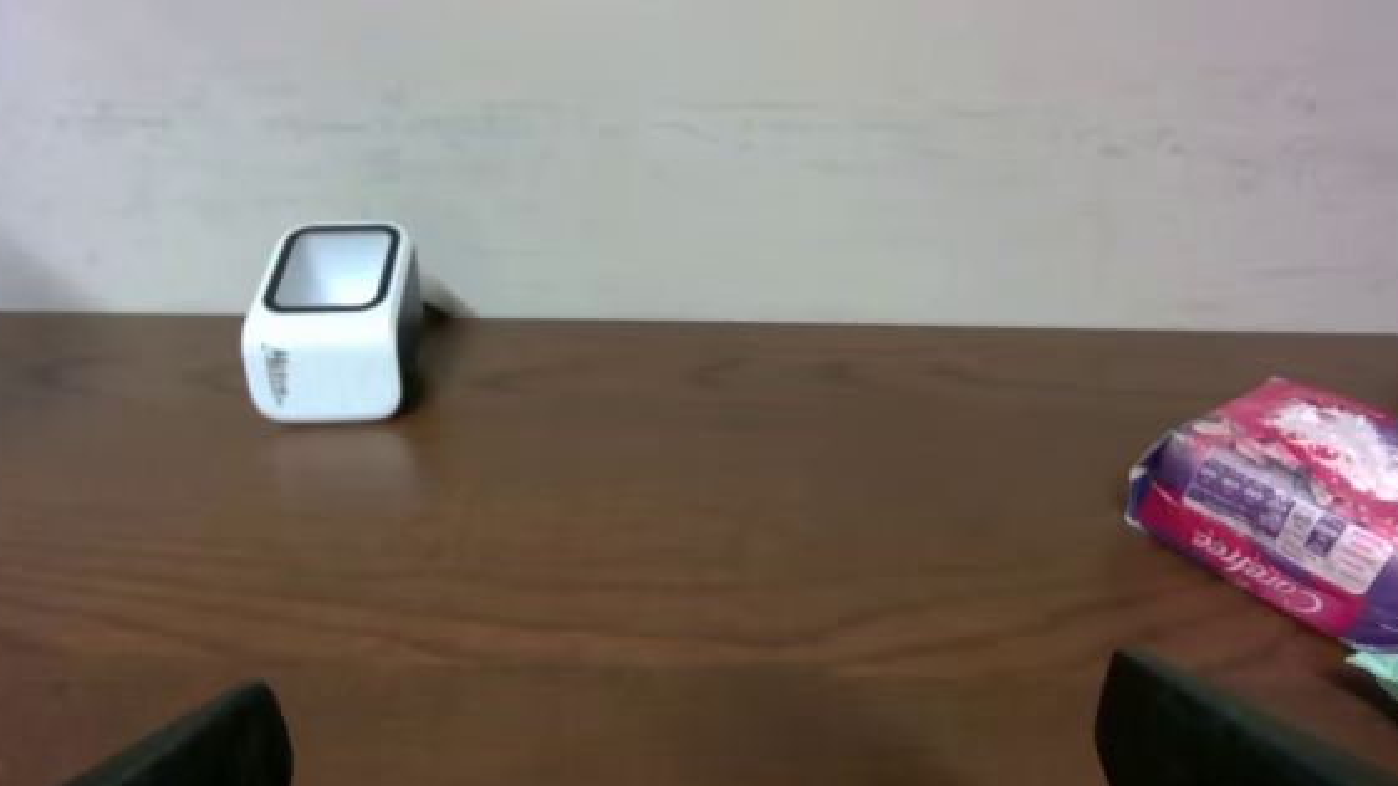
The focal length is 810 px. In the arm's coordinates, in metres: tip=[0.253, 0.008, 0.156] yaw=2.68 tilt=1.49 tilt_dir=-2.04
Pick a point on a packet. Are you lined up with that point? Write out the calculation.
Packet: pixel (1302, 488)
Where the gripper would land if lowered vertically: below the picture
Offset right in the picture ≈ 0.264 m
Offset up in the picture ≈ 0.217 m
Picture right, in the arm's axes = (cos(yaw), sin(yaw)) = (cos(2.68), sin(2.68)) = (-0.895, 0.445)
Picture up, in the arm's axes = (-sin(yaw), cos(yaw)) = (-0.445, -0.895)
Move = offset right × picture right + offset up × picture up = 0.264 × (-0.895, 0.445) + 0.217 × (-0.445, -0.895) = (-0.333, -0.077) m
New position = tip + move = (0.253, 0.008) + (-0.333, -0.077) = (-0.080, -0.069) m
Length of the move = √((-0.333)² + (-0.077)²) = 0.342 m
Lined up (within 0.02 m)? 0.342 ≥ 0.02, so no
